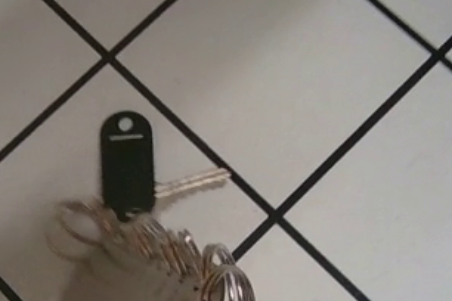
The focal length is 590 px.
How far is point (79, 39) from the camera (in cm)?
25.7
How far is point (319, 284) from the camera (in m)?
0.233
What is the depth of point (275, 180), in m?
0.242
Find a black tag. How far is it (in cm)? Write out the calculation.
Position in the image: (126, 143)
Endpoints: (125, 112), (129, 217)
Size in pixels = √((129 − 125)² + (217 − 112)²) = 105 px
True size ≈ 4.6 cm
Distance = focal length × true size ÷ size in pixels = 590 × 4.6 ÷ 105 = 25.8 cm
